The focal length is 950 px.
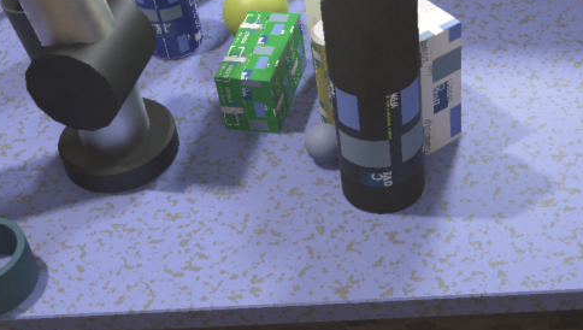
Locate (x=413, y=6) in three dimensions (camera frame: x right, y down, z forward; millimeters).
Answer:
(108, -140, 836)

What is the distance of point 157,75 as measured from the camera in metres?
1.201

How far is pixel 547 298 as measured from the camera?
0.890 meters

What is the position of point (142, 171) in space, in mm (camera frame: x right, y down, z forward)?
(-161, 7, 1039)

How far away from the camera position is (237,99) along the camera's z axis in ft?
3.510

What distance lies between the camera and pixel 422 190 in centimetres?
99.1

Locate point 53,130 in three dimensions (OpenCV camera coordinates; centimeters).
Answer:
(-28.4, -4.1, 114.5)

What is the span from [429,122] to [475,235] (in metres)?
0.135

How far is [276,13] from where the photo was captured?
1132mm

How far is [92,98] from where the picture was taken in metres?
0.966

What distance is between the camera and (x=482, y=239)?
0.940 meters

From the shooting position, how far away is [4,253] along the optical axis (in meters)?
1.003

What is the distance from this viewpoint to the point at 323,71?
1.012 metres
